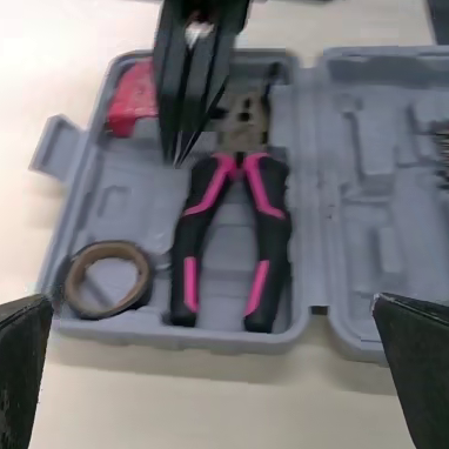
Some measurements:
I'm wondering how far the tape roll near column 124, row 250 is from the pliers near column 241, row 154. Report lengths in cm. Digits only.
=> 8.3
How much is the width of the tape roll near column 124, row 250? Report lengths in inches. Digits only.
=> 1.6
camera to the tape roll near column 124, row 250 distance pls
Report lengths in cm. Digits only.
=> 22.1
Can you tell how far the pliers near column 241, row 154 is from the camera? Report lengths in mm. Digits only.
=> 247
